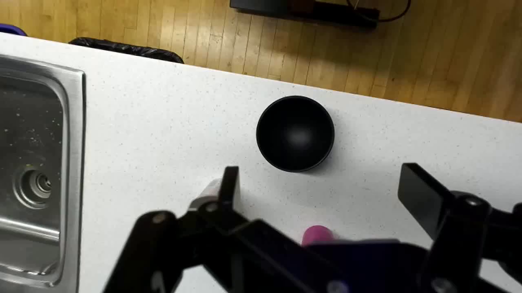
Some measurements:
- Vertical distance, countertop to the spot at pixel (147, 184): 0.000 m.
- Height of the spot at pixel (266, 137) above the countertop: 0.036 m.
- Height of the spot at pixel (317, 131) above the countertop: 0.020 m.
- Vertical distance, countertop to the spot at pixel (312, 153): 0.029 m.
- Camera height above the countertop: 0.527 m.
